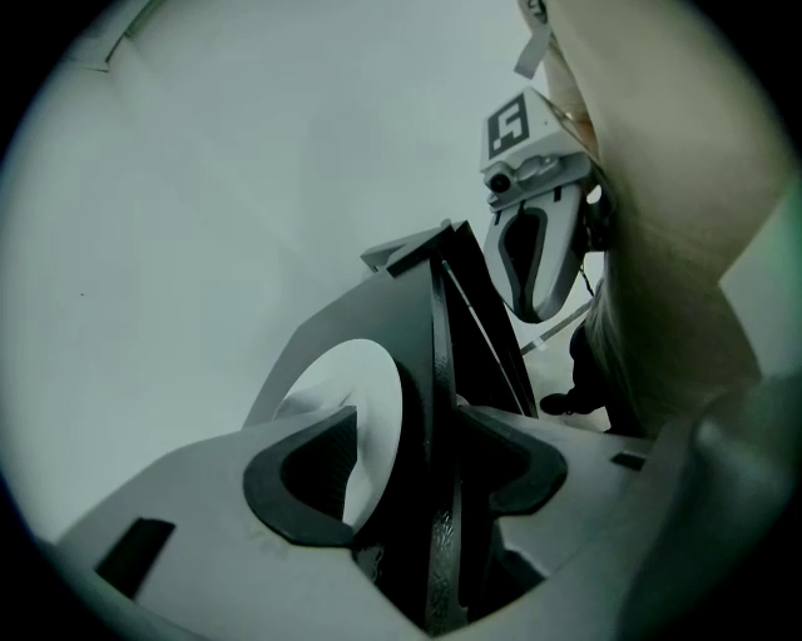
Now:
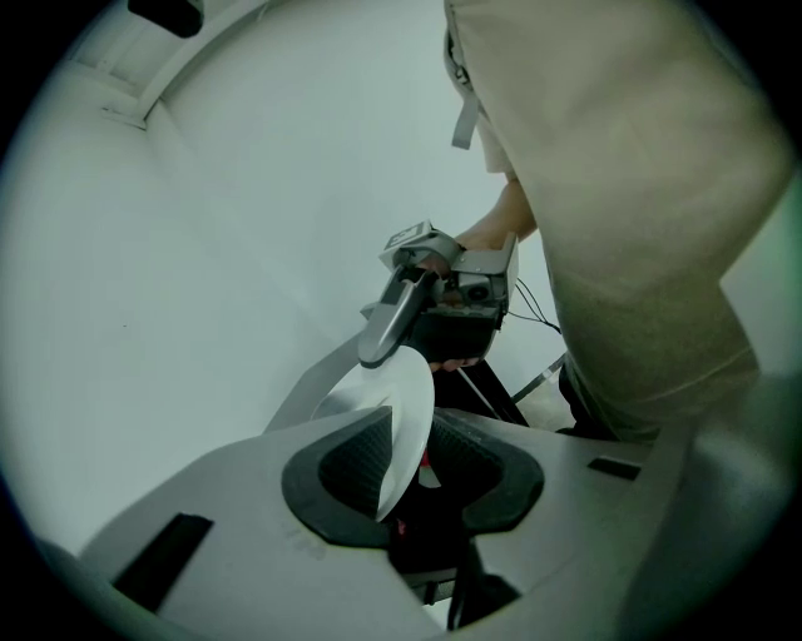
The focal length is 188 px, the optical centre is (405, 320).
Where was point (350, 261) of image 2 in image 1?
[352, 191]
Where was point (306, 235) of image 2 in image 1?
[299, 160]
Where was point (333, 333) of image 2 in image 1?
[330, 279]
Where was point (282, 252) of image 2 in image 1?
[269, 181]
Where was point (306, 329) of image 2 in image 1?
[297, 274]
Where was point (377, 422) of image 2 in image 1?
on the gripper
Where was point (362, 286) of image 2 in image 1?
[366, 222]
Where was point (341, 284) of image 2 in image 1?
[340, 220]
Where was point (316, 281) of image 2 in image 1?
[310, 215]
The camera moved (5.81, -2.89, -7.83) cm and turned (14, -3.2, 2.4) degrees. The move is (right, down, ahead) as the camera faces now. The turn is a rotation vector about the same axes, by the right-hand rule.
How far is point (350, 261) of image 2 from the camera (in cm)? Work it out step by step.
Match in image 1: (352, 191)
Lens distortion: too large to triangulate
Estimated depth ≈ 63.1 cm
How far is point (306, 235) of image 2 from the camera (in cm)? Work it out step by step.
Match in image 1: (299, 160)
Lens distortion: too large to triangulate
Estimated depth ≈ 57.9 cm
